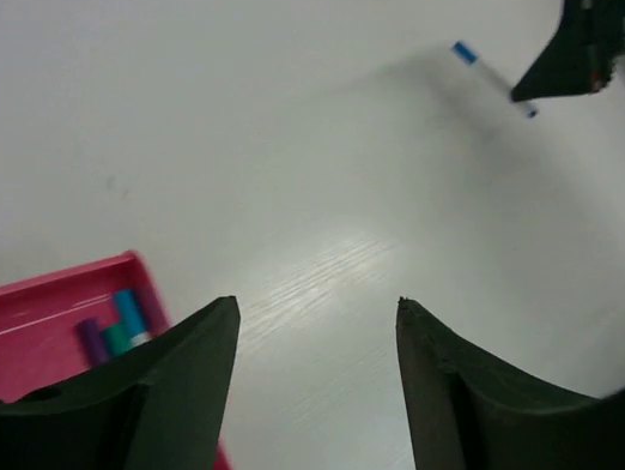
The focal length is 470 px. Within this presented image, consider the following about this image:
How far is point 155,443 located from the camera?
3.31 inches

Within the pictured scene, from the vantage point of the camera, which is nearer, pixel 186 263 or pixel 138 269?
pixel 138 269

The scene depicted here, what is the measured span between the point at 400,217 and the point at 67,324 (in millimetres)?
340

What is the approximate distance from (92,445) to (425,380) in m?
0.067

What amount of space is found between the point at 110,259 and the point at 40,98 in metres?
0.238

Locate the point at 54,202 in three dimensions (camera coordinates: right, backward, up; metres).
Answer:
(-0.219, -0.407, 0.028)

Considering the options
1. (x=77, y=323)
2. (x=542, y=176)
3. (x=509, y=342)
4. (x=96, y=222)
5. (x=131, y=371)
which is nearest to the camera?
(x=131, y=371)

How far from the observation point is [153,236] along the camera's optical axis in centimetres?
42.3

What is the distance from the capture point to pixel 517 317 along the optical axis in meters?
0.517

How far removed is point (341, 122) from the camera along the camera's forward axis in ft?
1.719

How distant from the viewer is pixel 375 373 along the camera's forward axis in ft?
1.461

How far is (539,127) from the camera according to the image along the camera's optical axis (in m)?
0.624

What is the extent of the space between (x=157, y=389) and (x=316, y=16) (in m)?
0.556

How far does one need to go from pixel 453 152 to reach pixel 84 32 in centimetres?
41.2

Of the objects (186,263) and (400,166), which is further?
(400,166)

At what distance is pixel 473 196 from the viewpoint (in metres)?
0.551

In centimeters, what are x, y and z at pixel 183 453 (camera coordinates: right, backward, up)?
(-2.7, -9.9, -4.6)

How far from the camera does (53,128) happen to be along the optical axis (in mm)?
426

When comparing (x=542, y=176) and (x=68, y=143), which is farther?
(x=542, y=176)

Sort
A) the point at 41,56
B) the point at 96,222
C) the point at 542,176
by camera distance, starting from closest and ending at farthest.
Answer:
the point at 96,222 → the point at 41,56 → the point at 542,176

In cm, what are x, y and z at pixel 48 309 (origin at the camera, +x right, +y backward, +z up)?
(-15.3, -27.6, -4.4)

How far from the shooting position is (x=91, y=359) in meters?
0.278

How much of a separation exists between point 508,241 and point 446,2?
342 mm
